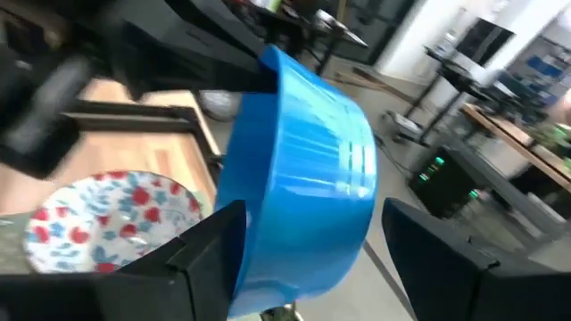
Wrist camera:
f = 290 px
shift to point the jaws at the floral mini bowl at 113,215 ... Left: 17.8 cm and down: 8.7 cm
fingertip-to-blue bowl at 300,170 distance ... 2.3 cm
